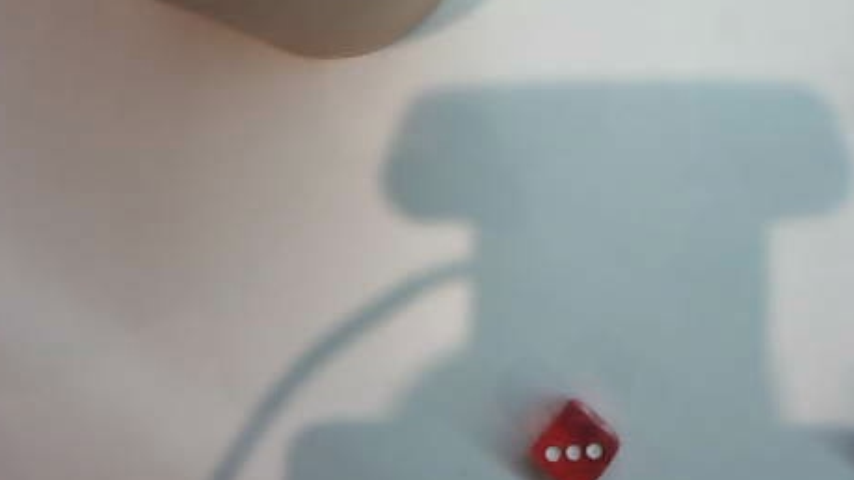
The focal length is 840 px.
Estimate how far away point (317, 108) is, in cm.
16.5
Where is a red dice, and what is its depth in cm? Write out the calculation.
Pixel: (575, 449)
Endpoints: (551, 477), (601, 419)
Size in pixels = sqrt((601 - 551)^2 + (477 - 419)^2) = 77 px
Actual size: about 1.3 cm
Distance from the camera = focal length * actual size / size in pixels = 840 * 1.3 / 77 = 14.2 cm
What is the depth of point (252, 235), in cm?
16.3
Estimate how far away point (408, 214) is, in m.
0.162
